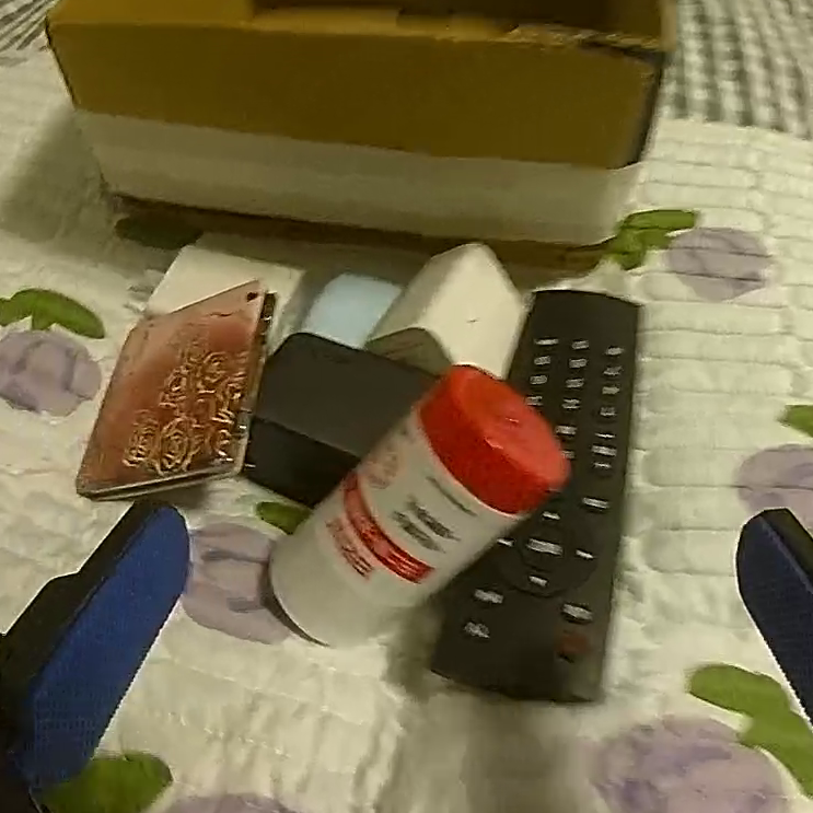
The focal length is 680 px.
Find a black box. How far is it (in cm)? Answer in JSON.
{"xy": [325, 411], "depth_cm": 19.3}
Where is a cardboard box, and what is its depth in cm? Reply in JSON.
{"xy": [358, 39], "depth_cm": 18.2}
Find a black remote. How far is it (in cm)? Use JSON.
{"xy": [578, 546], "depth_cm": 16.5}
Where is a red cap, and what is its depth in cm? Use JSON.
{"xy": [492, 442], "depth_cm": 13.8}
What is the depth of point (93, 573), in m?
0.078
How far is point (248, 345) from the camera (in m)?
0.192
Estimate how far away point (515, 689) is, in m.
0.137
